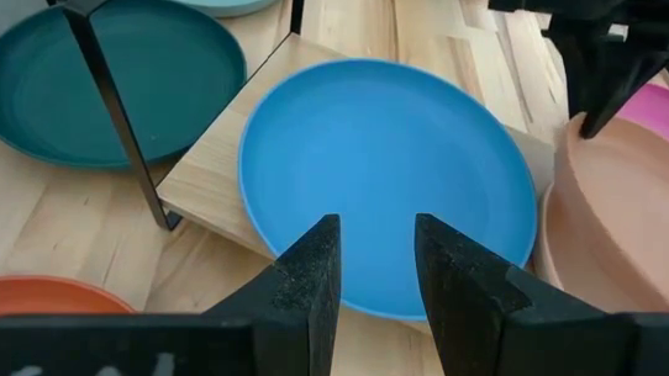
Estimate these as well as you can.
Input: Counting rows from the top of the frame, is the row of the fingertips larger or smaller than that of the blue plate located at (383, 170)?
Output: larger
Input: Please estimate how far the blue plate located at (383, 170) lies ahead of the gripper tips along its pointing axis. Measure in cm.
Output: about 17.0 cm
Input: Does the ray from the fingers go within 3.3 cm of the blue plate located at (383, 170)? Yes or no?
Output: no
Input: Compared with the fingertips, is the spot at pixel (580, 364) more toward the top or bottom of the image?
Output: bottom
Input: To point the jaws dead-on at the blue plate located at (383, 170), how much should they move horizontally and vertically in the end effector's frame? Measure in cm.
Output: right by 1.6 cm and down by 5.3 cm
